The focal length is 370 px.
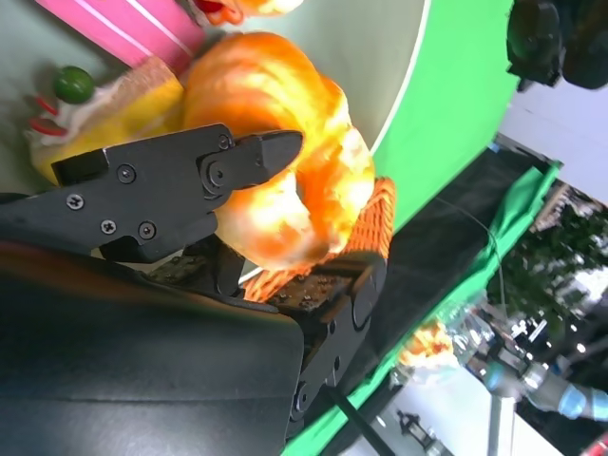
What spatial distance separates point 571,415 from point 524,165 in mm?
665

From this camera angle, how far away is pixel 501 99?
608mm

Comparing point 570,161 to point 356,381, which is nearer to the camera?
point 356,381

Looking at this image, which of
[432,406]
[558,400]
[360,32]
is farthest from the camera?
[432,406]

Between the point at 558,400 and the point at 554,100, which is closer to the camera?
the point at 558,400

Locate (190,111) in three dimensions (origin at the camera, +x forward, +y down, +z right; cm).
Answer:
(14.9, -4.7, -4.8)

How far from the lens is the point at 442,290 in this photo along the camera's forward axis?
894 mm

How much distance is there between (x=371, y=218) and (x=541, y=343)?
479.8 cm

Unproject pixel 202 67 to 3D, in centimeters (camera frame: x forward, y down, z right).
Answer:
(14.6, -6.3, -4.2)

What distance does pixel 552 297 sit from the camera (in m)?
3.920

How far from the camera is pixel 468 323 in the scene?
0.915 metres

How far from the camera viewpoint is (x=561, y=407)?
3.074 feet

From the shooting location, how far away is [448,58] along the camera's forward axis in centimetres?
41.0

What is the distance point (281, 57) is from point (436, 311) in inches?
34.48

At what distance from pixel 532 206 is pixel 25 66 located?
1.123 m

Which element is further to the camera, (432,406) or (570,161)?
(570,161)

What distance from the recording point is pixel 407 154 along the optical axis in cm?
48.0

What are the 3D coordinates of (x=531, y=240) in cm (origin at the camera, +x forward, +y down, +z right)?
(410.8, 15.3, 249.5)

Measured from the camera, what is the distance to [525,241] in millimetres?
4121

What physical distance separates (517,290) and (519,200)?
3.553 m

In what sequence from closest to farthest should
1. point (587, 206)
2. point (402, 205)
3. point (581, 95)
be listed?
point (402, 205) → point (581, 95) → point (587, 206)

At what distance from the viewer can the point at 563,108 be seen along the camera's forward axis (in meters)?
2.170

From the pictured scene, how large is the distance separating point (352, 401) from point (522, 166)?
768 mm
